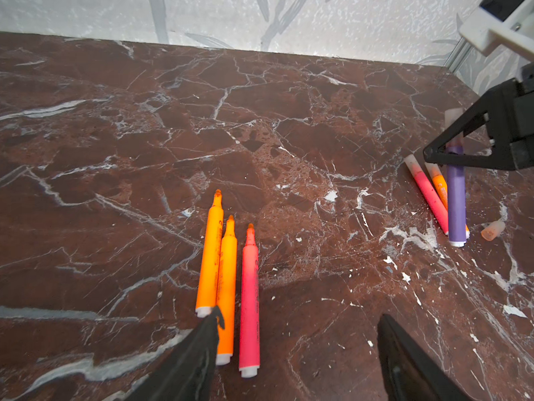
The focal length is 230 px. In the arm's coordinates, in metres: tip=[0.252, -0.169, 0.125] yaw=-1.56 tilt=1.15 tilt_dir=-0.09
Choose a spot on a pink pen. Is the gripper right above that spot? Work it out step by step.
Pink pen: pixel (249, 330)
Spot straight below the gripper: (265, 360)
Error right in the picture: about -0.016 m
Error up in the picture: about 0.018 m
Picture right, in the arm's axes = (cos(yaw), sin(yaw)) = (cos(-1.56), sin(-1.56)) = (0.011, -1.000)
Picture up, in the arm's axes = (-sin(yaw), cos(yaw)) = (1.000, 0.011)
Move = error right * picture right + error up * picture up = -0.016 * (0.011, -1.000) + 0.018 * (1.000, 0.011) = (0.018, 0.016) m
Target = tip + move = (0.252, -0.169) + (0.018, 0.016) = (0.270, -0.153) m
Length of the move = sqrt(0.018^2 + 0.016^2) = 0.024 m
Lined up (within 0.02 m)? 0.024 >= 0.02, so no
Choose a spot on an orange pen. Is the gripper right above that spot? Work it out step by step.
Orange pen: pixel (229, 243)
Spot straight below the gripper: (265, 360)
Error right in the picture: about -0.044 m
Error up in the picture: about 0.087 m
Picture right, in the arm's axes = (cos(yaw), sin(yaw)) = (cos(-1.56), sin(-1.56)) = (0.011, -1.000)
Picture up, in the arm's axes = (-sin(yaw), cos(yaw)) = (1.000, 0.011)
Move = error right * picture right + error up * picture up = -0.044 * (0.011, -1.000) + 0.087 * (1.000, 0.011) = (0.087, 0.045) m
Target = tip + move = (0.252, -0.169) + (0.087, 0.045) = (0.339, -0.124) m
Length of the move = sqrt(0.087^2 + 0.045^2) = 0.098 m
Lined up (within 0.02 m)? 0.098 >= 0.02, so no
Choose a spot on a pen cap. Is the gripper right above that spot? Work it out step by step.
Pen cap: pixel (411, 162)
Spot straight below the gripper: (265, 360)
Error right in the picture: about 0.210 m
Error up in the picture: about 0.247 m
Picture right, in the arm's axes = (cos(yaw), sin(yaw)) = (cos(-1.56), sin(-1.56)) = (0.011, -1.000)
Picture up, in the arm's axes = (-sin(yaw), cos(yaw)) = (1.000, 0.011)
Move = error right * picture right + error up * picture up = 0.210 * (0.011, -1.000) + 0.247 * (1.000, 0.011) = (0.249, -0.207) m
Target = tip + move = (0.252, -0.169) + (0.249, -0.207) = (0.501, -0.376) m
Length of the move = sqrt(0.249^2 + (-0.207)^2) = 0.324 m
Lined up (within 0.02 m)? 0.324 >= 0.02, so no
